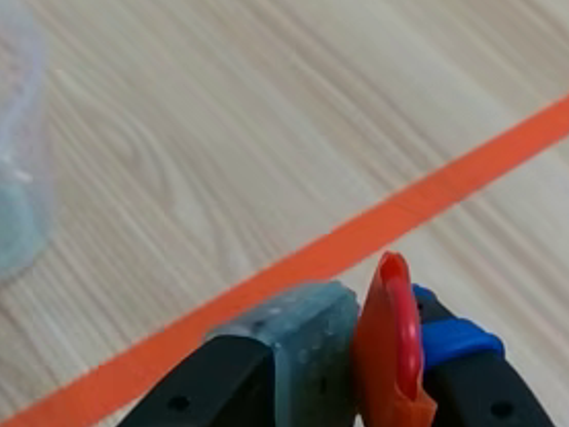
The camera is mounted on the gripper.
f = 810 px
Give the 3D distance separating the surface at (68, 167) and the surface at (159, 62).
=> Measured in 3D, the distance from the surface at (68, 167) to the surface at (159, 62) is 0.075 meters.
Say whether the surface at (325, 111) sits closer to the lens than the surface at (524, 313) does. Return a boolean.
=> false
Is the surface at (159, 62) further back in the scene than the surface at (469, 282)? Return a boolean.
=> true
Say whether the surface at (368, 216) is located less than 0.2 meters from the camera that shot this. Return a boolean.
=> false
Is the camera more than 0.8 meters away from the surface at (68, 167)? Return a boolean.
=> false
How far off is the surface at (524, 313) from the surface at (327, 210)?
=> The real-world distance between the surface at (327, 210) and the surface at (524, 313) is approximately 0.098 meters.
